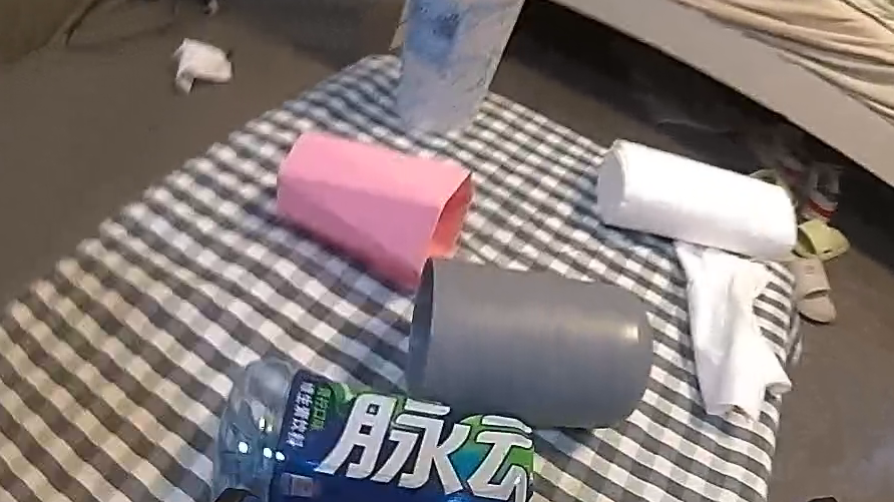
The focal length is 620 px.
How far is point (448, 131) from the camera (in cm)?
43.4
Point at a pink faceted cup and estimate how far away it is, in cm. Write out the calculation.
Pixel: (374, 207)
Opposite edges: (356, 261), (384, 147)
Size in the image = √((384 − 356)² + (261 − 147)²) = 117 px
Real size ≈ 6.1 cm
Distance from the camera = focal length × real size ÷ size in the image = 620 × 6.1 ÷ 117 = 32.3 cm
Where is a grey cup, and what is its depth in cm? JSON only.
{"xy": [534, 348], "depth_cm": 25.4}
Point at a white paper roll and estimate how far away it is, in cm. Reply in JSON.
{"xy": [695, 202], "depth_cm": 40.5}
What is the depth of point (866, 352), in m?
1.285
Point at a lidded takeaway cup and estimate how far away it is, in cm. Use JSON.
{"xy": [459, 32], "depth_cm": 36.2}
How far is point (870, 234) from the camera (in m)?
1.658
